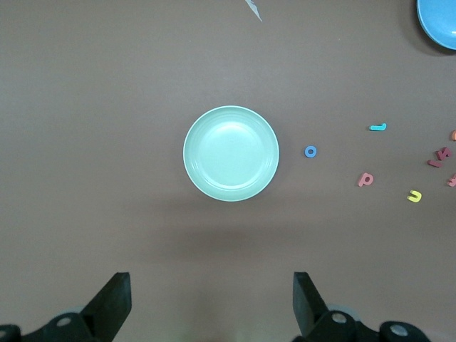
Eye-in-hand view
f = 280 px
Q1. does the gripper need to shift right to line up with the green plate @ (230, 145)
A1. yes

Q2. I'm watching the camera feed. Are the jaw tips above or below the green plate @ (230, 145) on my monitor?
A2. below

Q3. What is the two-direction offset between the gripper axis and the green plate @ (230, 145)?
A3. right by 1.0 cm and up by 8.5 cm

